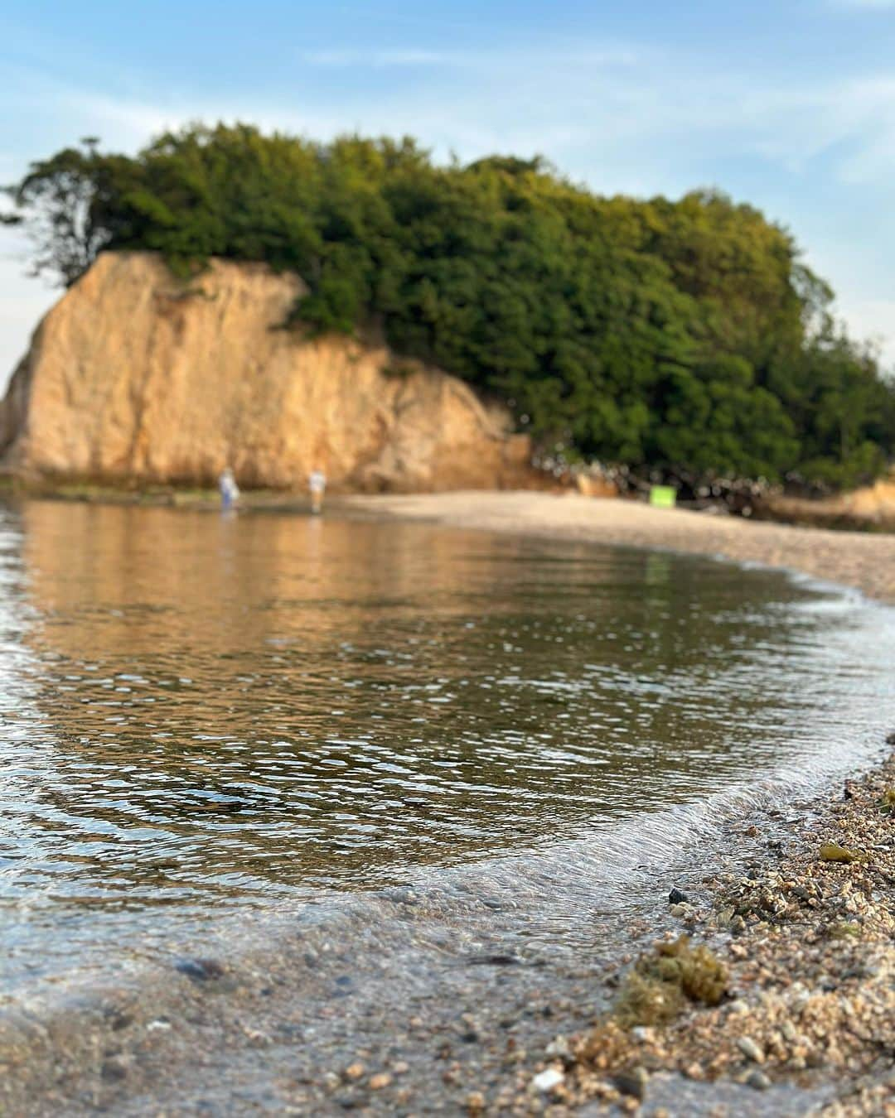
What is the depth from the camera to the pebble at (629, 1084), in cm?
267.4
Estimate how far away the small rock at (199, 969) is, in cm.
332.0
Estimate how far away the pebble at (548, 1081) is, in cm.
270.7
